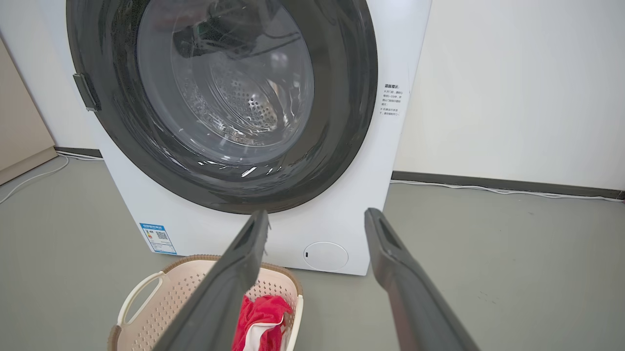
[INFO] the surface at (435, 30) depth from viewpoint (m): 0.771
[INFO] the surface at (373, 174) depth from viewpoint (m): 0.453
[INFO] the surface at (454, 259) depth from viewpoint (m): 0.735
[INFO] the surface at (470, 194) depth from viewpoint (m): 1.061
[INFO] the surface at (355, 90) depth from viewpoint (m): 0.365
